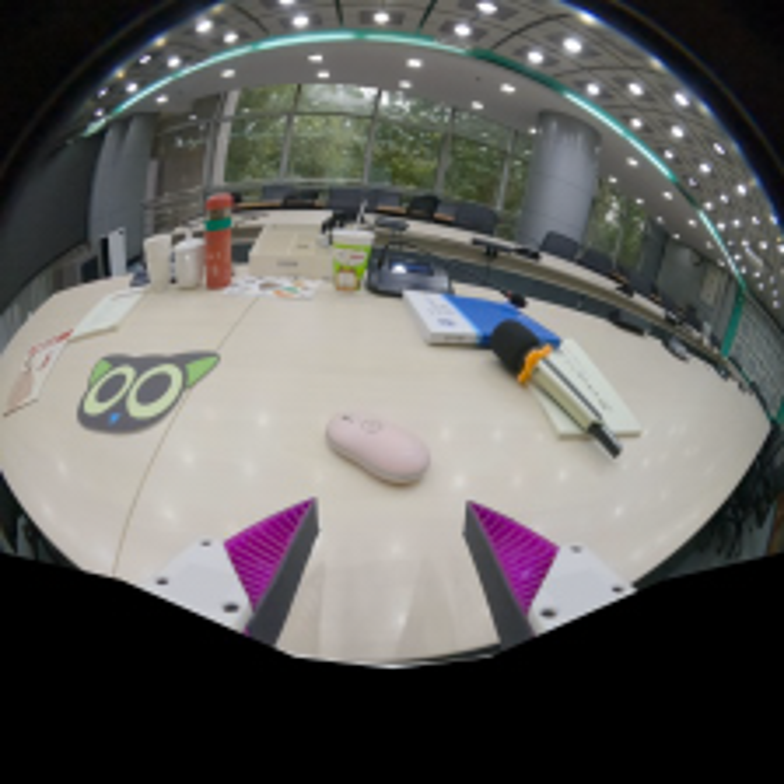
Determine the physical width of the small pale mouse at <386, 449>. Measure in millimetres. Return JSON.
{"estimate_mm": 46}
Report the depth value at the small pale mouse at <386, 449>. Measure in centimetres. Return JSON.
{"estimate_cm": 27.0}
